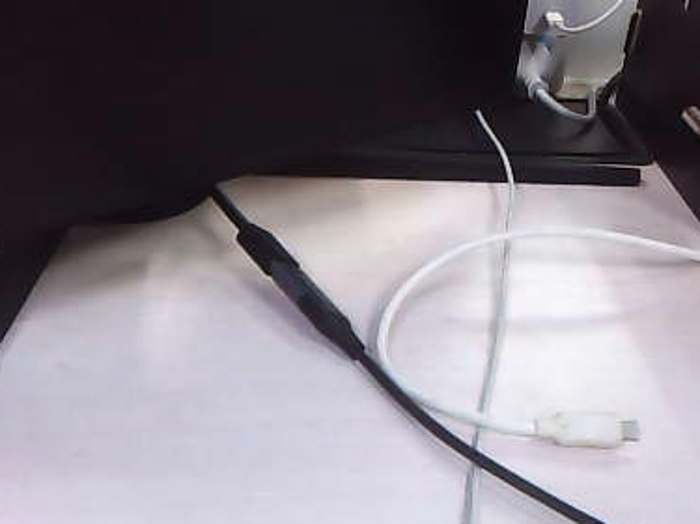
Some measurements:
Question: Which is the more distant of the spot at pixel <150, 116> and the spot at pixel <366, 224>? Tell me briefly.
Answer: the spot at pixel <366, 224>

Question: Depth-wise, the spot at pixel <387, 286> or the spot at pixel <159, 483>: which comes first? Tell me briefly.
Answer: The spot at pixel <159, 483>.

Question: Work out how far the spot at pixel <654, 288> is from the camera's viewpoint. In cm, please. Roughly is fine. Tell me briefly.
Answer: It's roughly 42 centimetres from the lens.

